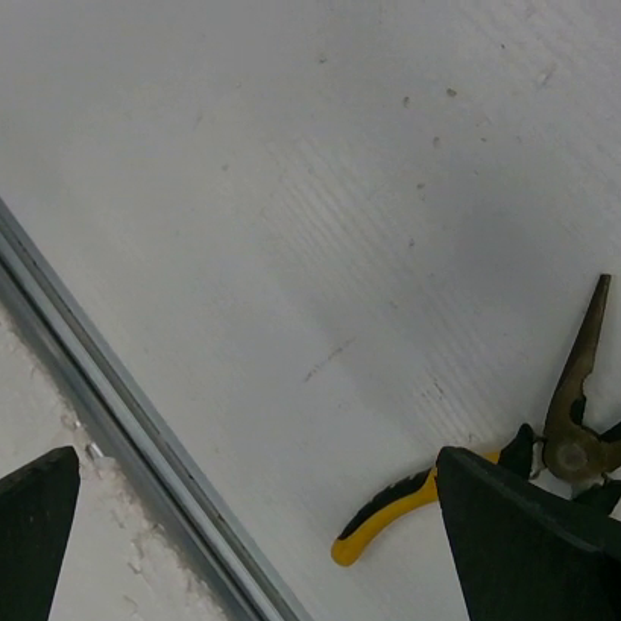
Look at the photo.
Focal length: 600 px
The off-center distance of the yellow-handled pliers seen at 573,442 from the gripper centerline is 4.1 inches right.
Along the gripper's pointing direction, the yellow-handled pliers seen at 573,442 lies ahead of the fingertips by 1.2 inches.
